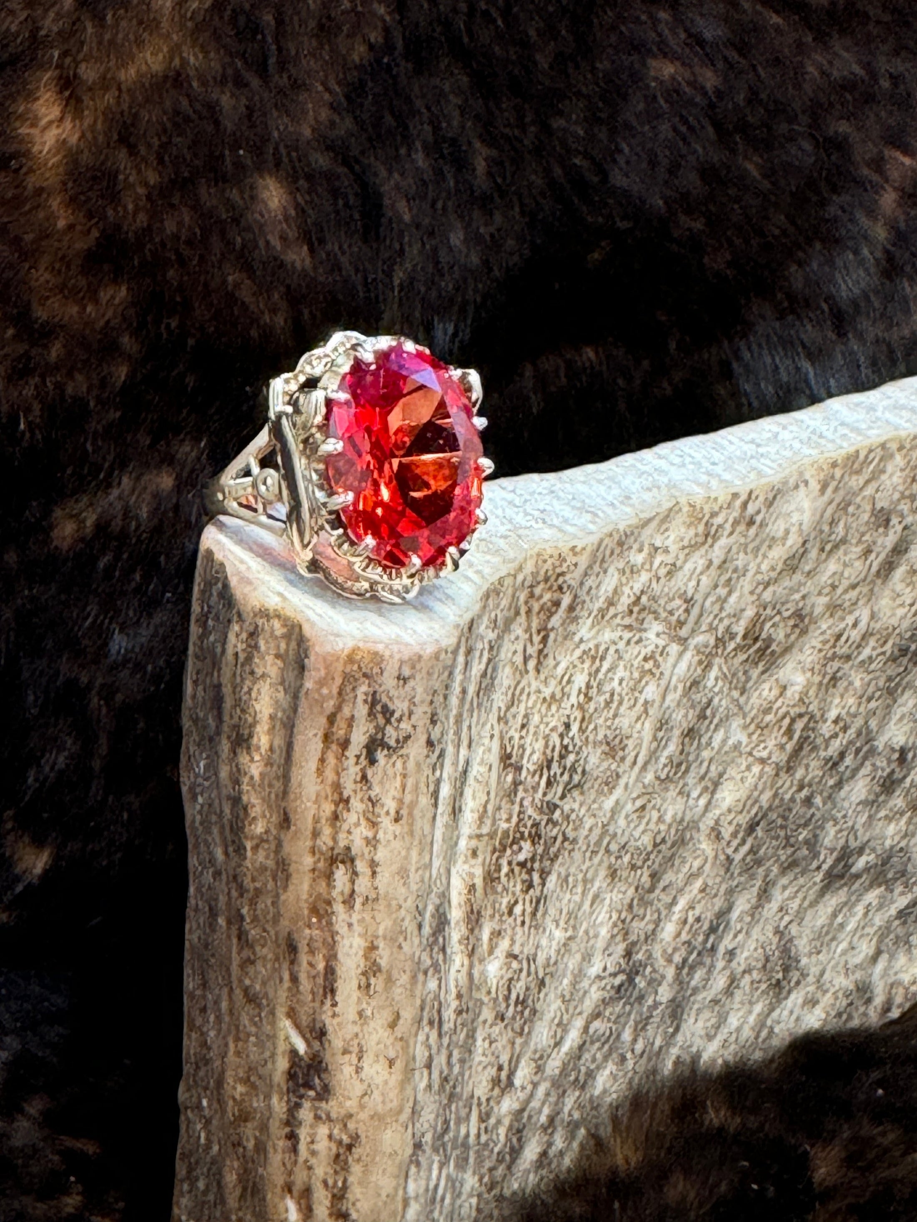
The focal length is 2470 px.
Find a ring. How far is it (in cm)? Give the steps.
Pixel: (364, 466)
Edge pixels: (296, 563), (443, 363)
Size in pixels = √((443 - 296)² + (563 - 363)²) = 248 px
True size ≈ 1.9 cm
Depth = focal length × true size / size in pixels = 2470 × 1.9 / 248 = 18.9 cm
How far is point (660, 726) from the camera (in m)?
0.215
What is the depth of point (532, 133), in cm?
25.1
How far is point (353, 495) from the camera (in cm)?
18.9
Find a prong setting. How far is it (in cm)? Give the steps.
Pixel: (313, 471)
Edge pixels: (303, 356), (357, 595)
Size in pixels = √((357 - 303)² + (595 - 356)²) = 245 px
True size ≈ 1.9 cm
Depth = focal length × true size / size in pixels = 2470 × 1.9 / 245 = 19.2 cm
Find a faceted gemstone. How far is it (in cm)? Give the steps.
Pixel: (406, 456)
Edge pixels: (392, 346), (426, 563)
Size in pixels = √((426 - 392)² + (563 - 346)²) = 220 px
True size ≈ 1.7 cm
Depth = focal length × true size / size in pixels = 2470 × 1.7 / 220 = 19.1 cm
